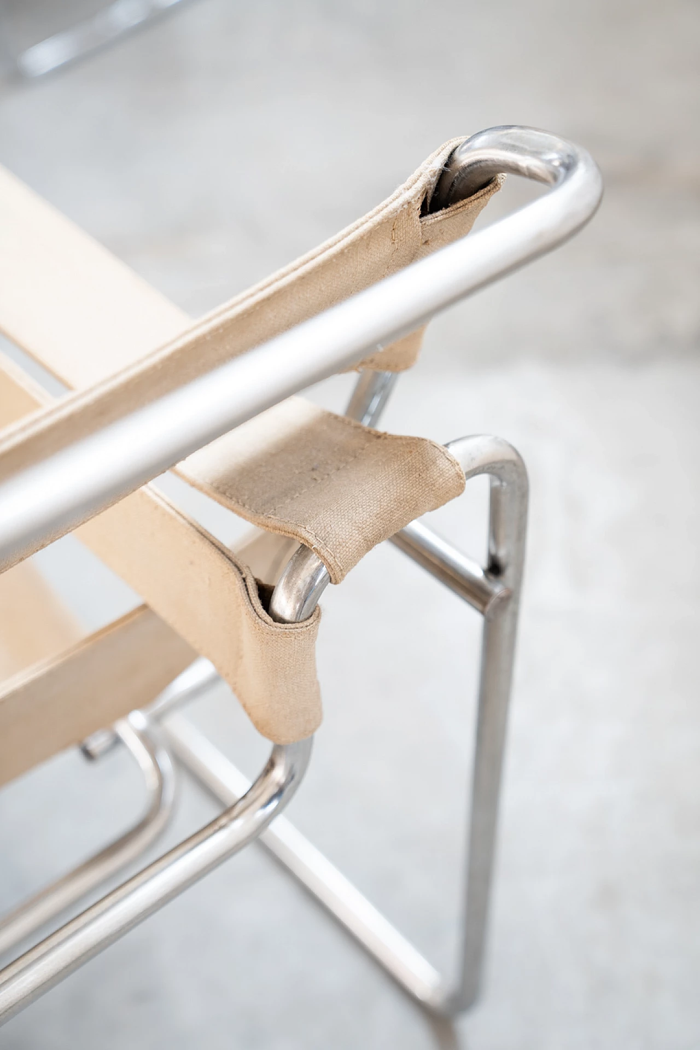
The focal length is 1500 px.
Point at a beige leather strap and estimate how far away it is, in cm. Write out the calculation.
Location: (324, 480)
Opposite edges: (180, 464), (460, 493)
Apparent size = √((460 − 180)² + (493 − 464)²) = 281 px
Real size ≈ 15.8 cm
Depth = focal length × real size ÷ apparent size = 1500 × 15.8 ÷ 281 = 84.3 cm
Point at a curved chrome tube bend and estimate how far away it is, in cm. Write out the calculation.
Location: (503, 161)
Opposite edges: (438, 180), (576, 146)
Apparent size = √((576 − 438)² + (180 − 146)²) = 142 px
Real size ≈ 7.3 cm
Depth = focal length × real size ÷ apparent size = 1500 × 7.3 ÷ 142 = 77.1 cm
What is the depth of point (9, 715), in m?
0.953
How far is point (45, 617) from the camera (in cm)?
118.2
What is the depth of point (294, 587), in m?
0.820
